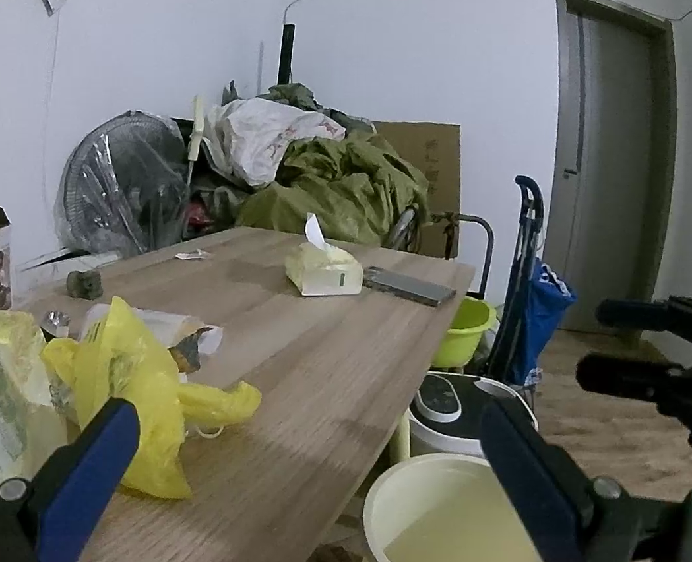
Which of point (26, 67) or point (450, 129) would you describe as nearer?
point (26, 67)

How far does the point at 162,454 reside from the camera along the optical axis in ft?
0.69

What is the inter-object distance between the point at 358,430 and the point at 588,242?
286.5cm

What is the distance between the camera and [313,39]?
2.26 meters

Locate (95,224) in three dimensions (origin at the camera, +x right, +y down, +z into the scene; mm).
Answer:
(-646, -148, 900)

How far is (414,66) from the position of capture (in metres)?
2.22

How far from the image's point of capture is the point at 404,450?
826 millimetres

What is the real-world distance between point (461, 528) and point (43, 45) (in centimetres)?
127.4

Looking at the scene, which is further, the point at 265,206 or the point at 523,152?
the point at 523,152

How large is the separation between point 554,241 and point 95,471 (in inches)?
117.57

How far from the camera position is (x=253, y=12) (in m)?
1.77

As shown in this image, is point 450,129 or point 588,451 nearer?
point 588,451

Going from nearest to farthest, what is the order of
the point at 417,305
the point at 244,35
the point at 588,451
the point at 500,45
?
the point at 417,305 → the point at 588,451 → the point at 244,35 → the point at 500,45

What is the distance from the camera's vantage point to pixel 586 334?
263.4 cm

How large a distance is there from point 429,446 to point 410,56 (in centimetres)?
220.0

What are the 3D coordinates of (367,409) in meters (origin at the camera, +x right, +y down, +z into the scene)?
(0.021, 0.117, 0.356)

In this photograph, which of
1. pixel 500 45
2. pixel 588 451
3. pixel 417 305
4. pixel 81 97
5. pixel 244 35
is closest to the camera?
pixel 417 305

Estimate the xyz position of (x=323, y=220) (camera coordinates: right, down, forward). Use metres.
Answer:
(-0.058, -0.157, 1.049)

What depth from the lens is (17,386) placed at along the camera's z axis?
19.4 centimetres

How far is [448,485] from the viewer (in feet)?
1.53

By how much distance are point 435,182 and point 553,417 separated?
142.2 centimetres

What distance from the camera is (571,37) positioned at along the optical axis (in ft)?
7.09

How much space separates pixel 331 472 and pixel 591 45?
125.12 inches
